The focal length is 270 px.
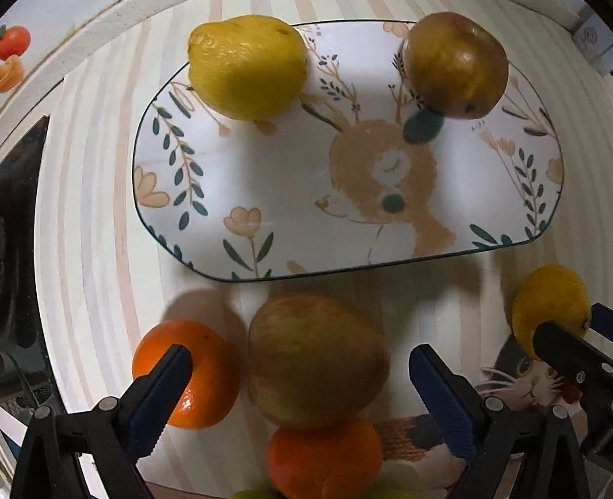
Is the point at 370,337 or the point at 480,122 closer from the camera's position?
the point at 370,337

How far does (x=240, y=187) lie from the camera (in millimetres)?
148

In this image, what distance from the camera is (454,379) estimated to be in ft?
0.245

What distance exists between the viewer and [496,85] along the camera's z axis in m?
0.095

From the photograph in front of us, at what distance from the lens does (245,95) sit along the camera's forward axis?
0.111m

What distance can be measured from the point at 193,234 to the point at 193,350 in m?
0.060

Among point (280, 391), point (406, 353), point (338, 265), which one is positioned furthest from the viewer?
point (406, 353)

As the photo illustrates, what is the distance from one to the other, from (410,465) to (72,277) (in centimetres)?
30.2

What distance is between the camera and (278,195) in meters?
0.146

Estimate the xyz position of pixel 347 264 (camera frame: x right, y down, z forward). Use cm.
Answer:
(1.9, 0.6, 12.1)

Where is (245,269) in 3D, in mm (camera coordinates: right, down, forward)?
(-29, 9, 127)

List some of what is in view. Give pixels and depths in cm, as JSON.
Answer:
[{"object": "deer-print plate", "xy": [253, 241], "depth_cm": 13.9}, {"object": "brown apple", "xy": [457, 64], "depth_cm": 9.6}, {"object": "lemon", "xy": [247, 67], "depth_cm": 10.0}]

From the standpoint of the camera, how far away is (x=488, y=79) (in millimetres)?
93

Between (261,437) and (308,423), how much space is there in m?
0.080

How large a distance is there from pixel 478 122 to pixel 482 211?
0.210ft

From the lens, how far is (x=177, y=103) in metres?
0.142

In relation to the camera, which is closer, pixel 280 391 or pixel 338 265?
pixel 280 391

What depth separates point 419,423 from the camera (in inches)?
5.44
